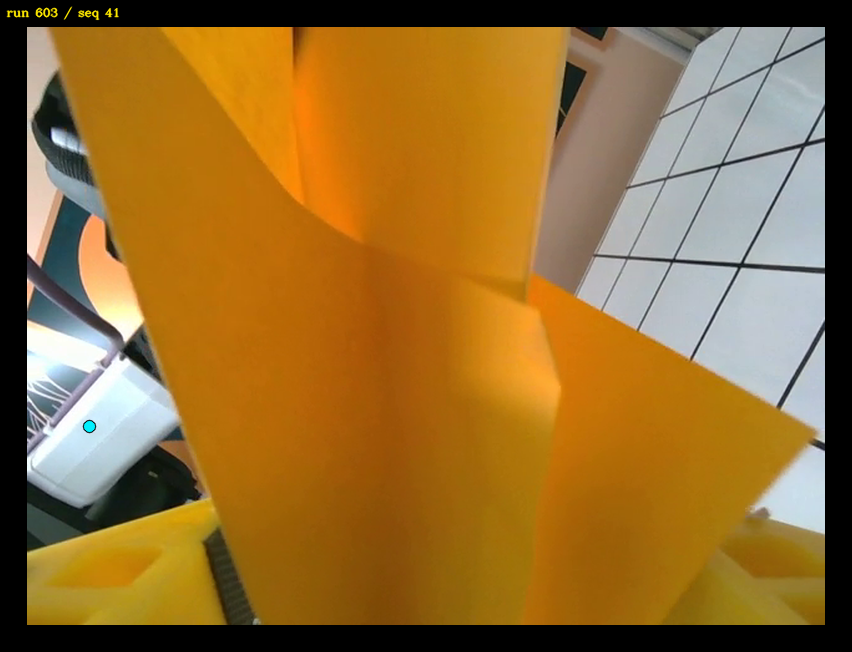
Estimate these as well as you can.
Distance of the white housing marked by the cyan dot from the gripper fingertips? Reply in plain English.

Around 321 mm, I'd say.

